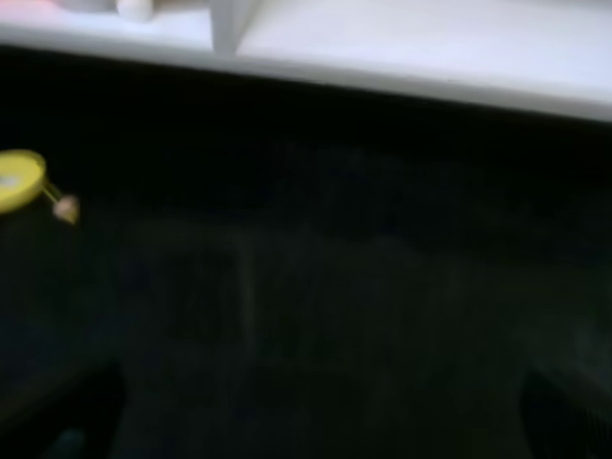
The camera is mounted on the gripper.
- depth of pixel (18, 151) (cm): 31.1
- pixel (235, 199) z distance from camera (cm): 29.1
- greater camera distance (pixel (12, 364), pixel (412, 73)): pixel (412, 73)
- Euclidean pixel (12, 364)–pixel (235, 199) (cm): 15.3
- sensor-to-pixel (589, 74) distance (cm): 25.8
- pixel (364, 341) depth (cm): 22.8
